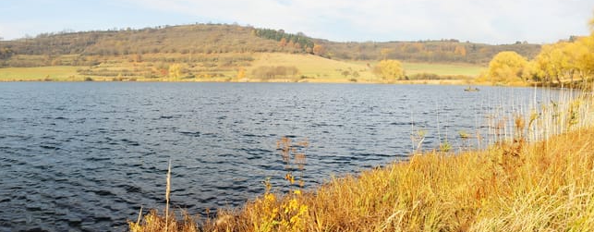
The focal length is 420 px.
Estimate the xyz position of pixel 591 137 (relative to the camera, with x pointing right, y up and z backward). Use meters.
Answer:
(6.62, -0.47, -9.51)

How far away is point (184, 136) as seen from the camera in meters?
24.4

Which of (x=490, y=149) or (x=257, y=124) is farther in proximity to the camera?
(x=257, y=124)

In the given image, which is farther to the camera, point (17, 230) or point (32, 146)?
point (32, 146)

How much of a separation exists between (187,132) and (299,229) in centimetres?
2230

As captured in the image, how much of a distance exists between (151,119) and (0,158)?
51.6 feet

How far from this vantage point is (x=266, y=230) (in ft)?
15.5

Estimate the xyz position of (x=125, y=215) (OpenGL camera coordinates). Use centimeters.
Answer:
(-434, -251, -1062)

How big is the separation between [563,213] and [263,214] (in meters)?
3.89

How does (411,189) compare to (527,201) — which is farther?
(411,189)

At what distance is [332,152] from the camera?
1905 centimetres

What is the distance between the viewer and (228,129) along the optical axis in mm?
27225

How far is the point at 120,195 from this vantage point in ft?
40.6

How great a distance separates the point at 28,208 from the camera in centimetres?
1116

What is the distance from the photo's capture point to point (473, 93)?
2922 inches

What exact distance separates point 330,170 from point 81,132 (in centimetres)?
1707

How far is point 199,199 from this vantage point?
1205 cm

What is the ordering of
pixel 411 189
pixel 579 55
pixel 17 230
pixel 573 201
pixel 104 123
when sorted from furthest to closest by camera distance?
pixel 579 55, pixel 104 123, pixel 17 230, pixel 411 189, pixel 573 201

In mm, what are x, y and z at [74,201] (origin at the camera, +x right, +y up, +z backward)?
(-6232, -2397, -11735)

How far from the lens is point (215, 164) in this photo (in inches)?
661

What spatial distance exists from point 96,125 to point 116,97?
121 ft

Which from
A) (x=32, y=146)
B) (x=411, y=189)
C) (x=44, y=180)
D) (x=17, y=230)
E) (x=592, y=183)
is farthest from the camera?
(x=32, y=146)

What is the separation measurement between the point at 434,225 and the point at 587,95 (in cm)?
906
